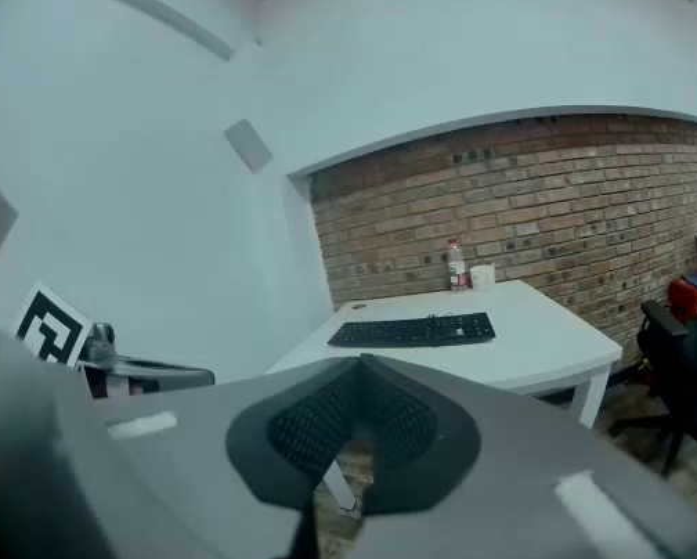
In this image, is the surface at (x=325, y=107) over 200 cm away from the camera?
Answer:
No
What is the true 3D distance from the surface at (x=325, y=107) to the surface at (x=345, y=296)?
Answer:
About 86.8 cm
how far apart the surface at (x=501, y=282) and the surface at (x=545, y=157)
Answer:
About 57.8 cm
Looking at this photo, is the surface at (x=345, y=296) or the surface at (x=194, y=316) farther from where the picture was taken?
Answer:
The surface at (x=345, y=296)
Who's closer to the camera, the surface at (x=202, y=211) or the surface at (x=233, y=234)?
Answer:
The surface at (x=202, y=211)
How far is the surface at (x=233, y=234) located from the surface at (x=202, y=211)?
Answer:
About 14.6 cm
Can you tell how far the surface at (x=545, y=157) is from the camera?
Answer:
About 56.8 cm
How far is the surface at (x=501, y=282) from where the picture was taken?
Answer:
About 74.7 cm
